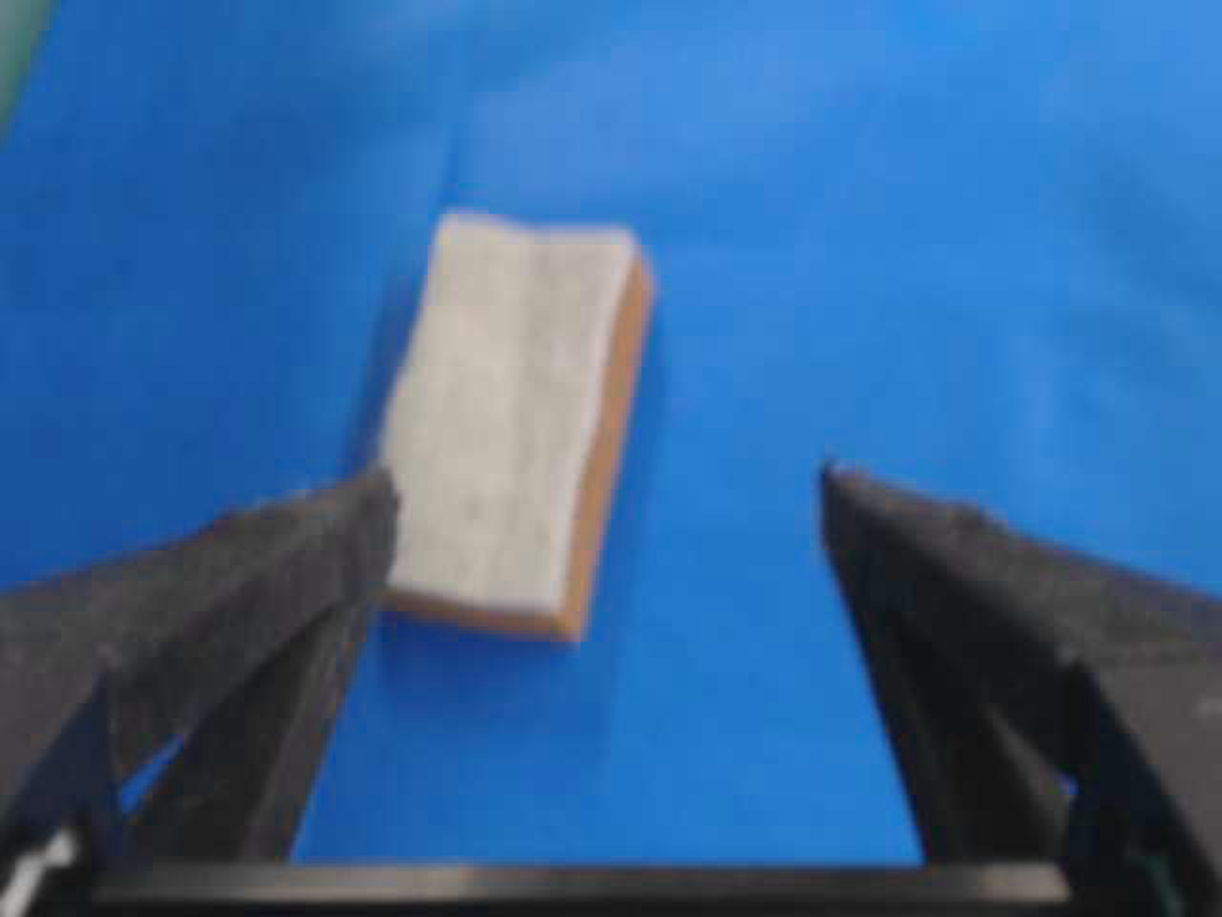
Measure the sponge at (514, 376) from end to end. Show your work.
Physical size ≈ 10.3 cm
Edges: (464, 626), (545, 227)
Apparent size = √((545 - 464)² + (626 - 227)²) = 407 px
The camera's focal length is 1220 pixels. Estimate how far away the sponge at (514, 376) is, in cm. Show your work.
Distance from the camera = focal length · physical size / apparent size = 1220 · 10.3 / 407 = 30.9 cm
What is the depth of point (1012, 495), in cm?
29.9
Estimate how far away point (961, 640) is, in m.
0.115
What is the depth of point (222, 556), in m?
0.122
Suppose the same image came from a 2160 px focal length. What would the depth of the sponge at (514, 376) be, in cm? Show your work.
Distance from the camera = focal length · physical size / apparent size = 2160 · 10.3 / 407 = 54.7 cm
